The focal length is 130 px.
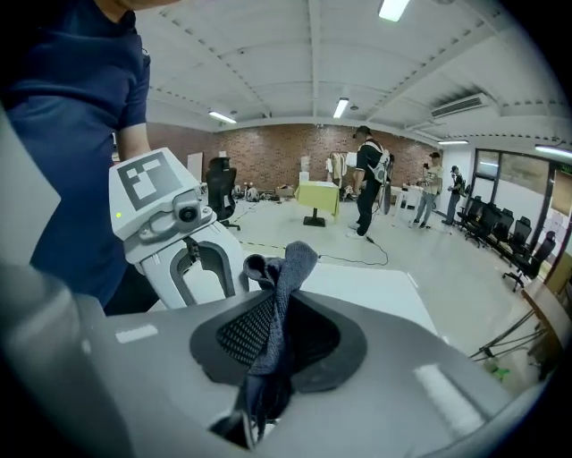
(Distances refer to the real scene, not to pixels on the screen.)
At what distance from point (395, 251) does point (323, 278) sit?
6.561 ft

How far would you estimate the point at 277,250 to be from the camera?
1.761 metres

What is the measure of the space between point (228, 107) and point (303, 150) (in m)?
2.698

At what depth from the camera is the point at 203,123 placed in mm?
3626

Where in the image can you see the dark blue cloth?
(284, 274)

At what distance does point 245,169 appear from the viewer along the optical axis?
4.678 meters

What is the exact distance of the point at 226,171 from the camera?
161.4cm

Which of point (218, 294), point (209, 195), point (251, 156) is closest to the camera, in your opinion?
point (218, 294)

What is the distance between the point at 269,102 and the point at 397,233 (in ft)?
14.524

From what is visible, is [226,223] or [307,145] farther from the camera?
[307,145]

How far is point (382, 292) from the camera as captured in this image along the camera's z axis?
26.6cm

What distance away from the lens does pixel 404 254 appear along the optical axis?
5.062ft

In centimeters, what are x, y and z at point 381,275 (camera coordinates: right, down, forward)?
(26.9, 13.9, 31.7)

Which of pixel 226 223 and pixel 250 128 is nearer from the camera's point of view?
pixel 226 223

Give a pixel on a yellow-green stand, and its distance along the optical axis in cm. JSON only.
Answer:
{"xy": [321, 197], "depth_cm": 201.0}

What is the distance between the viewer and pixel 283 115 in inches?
147.68

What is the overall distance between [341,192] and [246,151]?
358.7 cm

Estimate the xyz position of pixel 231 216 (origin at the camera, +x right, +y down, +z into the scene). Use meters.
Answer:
(-1.141, -0.191, 2.872)

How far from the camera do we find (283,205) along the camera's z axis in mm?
3551
